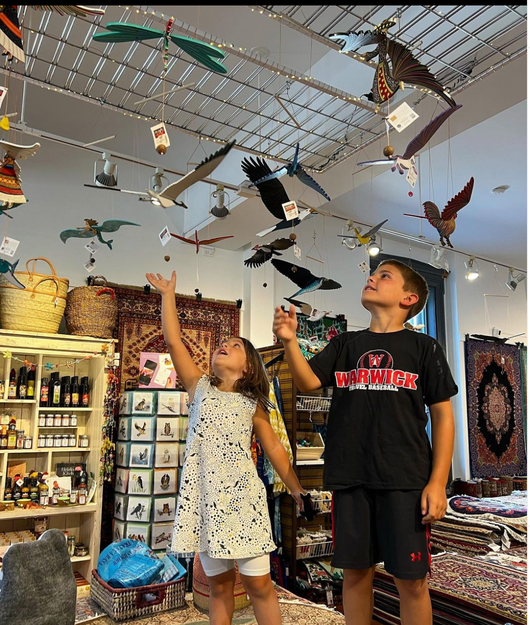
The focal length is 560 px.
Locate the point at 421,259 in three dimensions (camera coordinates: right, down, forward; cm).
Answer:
(202, -69, 718)

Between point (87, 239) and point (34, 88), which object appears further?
point (87, 239)

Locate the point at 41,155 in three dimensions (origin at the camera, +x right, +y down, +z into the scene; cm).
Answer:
(-187, -131, 464)

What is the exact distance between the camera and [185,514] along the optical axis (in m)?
2.20

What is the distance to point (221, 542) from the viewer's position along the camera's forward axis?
2135mm

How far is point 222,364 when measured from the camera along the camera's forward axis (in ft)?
7.94

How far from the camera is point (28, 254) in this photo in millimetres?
4445

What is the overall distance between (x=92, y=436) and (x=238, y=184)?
7.36 feet

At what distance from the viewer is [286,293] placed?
5.74 metres

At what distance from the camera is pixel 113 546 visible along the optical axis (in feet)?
11.3

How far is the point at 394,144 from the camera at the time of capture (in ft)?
12.3

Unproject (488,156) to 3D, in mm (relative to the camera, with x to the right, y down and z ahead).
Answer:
(1851, -1294, 4602)

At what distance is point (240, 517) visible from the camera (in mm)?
2201

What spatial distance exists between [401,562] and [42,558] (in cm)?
163

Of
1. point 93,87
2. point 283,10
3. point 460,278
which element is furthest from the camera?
point 460,278

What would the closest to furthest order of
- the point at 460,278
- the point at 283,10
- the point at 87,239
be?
the point at 283,10 → the point at 87,239 → the point at 460,278

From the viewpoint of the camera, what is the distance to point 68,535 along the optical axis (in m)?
4.10

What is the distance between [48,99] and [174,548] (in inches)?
133

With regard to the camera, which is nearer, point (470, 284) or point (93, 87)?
point (93, 87)

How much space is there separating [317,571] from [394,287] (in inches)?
114

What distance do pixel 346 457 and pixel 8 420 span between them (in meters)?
3.06

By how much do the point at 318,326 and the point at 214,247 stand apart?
133cm

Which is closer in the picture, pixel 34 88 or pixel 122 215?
pixel 34 88
